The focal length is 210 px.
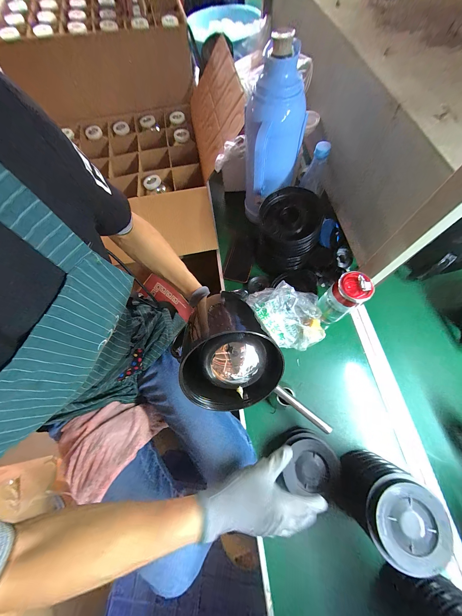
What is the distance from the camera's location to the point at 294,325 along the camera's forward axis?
0.46 m

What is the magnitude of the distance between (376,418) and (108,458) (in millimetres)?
566

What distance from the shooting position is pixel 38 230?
0.18 m

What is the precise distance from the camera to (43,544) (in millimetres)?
226

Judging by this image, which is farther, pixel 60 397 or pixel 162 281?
pixel 162 281

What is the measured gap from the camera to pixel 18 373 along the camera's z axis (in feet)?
0.66

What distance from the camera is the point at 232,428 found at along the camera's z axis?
15.51 inches

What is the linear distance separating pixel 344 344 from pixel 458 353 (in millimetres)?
285

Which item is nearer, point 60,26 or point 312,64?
point 312,64

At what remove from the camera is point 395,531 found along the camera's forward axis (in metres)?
0.31

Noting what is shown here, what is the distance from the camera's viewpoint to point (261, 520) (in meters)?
0.28

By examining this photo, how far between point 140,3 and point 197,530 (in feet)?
4.69

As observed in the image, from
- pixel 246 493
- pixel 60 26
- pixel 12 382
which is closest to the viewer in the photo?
pixel 12 382

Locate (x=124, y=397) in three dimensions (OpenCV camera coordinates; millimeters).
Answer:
(-246, 205, 476)

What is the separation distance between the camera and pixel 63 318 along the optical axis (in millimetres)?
221

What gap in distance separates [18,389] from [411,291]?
83.6 centimetres

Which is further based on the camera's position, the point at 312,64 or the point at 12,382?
the point at 312,64

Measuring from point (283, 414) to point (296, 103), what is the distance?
67.0 centimetres

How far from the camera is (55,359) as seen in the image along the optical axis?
23.2 cm

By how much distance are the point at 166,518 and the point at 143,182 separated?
2.765 ft

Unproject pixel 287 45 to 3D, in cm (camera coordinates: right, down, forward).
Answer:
(9.0, -42.1, 33.2)

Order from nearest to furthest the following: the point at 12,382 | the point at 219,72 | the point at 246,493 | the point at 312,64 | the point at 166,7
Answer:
the point at 12,382
the point at 246,493
the point at 312,64
the point at 219,72
the point at 166,7

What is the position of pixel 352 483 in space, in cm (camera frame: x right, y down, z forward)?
(23.9, 34.5, 40.7)
